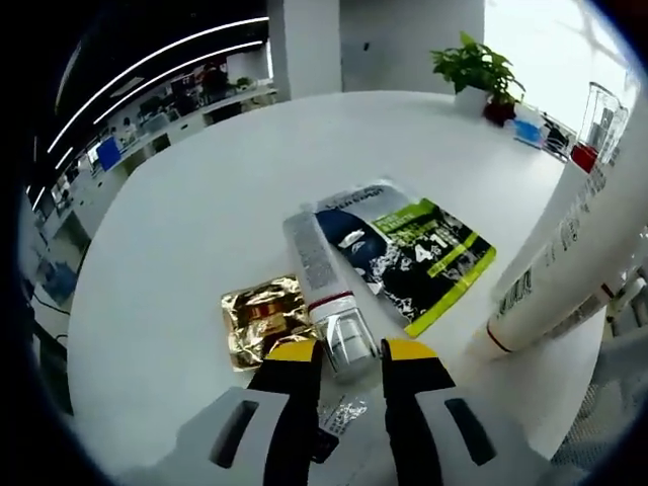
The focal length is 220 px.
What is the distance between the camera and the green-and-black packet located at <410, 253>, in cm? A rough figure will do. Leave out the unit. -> 17
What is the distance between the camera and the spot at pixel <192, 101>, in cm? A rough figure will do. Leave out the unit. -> 216
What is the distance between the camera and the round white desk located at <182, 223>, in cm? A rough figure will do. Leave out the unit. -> 22
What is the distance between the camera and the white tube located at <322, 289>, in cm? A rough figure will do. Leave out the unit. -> 12
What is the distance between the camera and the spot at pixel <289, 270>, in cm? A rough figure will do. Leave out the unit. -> 16
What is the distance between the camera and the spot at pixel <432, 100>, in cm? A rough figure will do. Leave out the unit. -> 78
